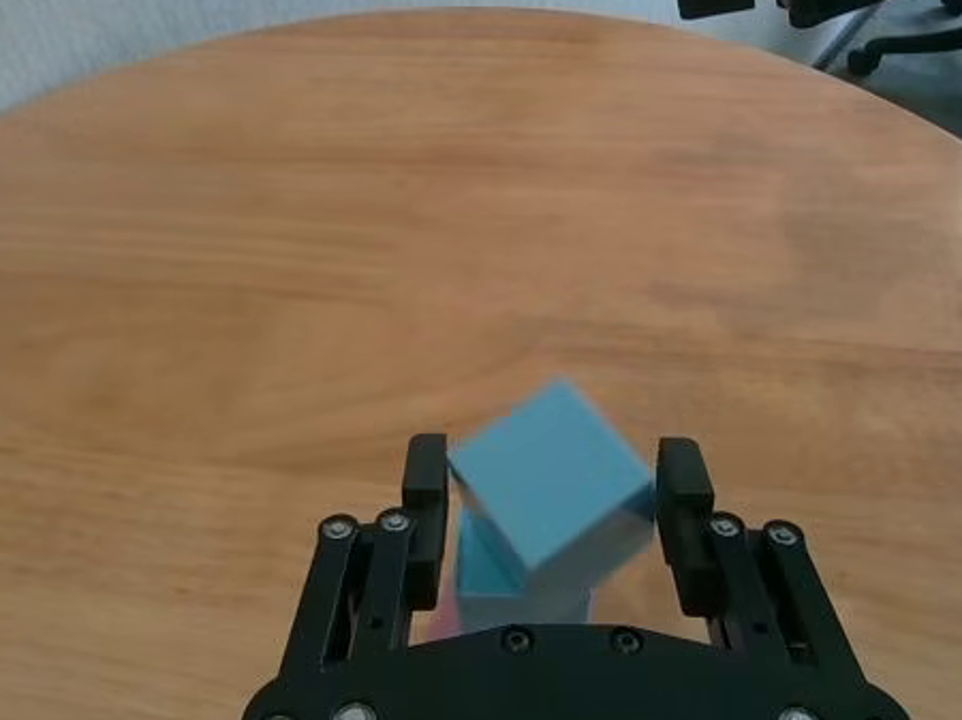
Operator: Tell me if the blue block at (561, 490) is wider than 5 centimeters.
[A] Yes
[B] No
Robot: B
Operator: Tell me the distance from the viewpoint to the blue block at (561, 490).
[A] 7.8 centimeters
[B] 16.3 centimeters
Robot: B
